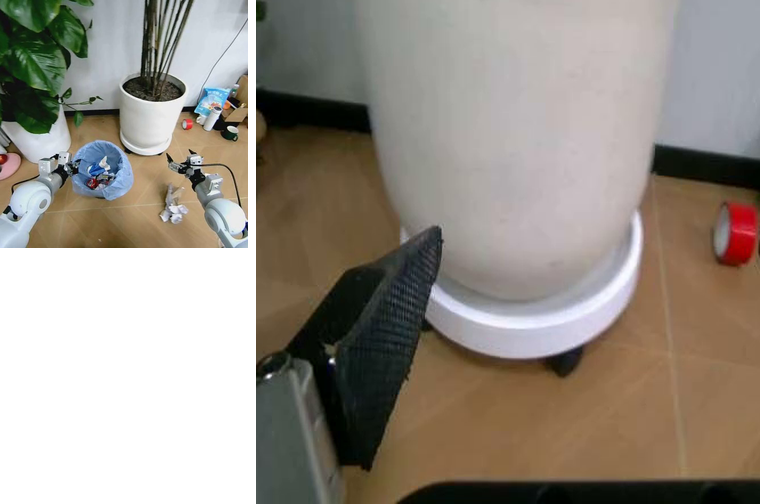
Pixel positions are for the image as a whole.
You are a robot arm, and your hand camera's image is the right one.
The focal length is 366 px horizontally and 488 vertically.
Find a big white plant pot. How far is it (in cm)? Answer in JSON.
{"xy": [513, 128], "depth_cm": 34.9}
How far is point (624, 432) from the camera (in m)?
0.509
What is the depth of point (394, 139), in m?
0.416
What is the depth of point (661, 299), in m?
0.667
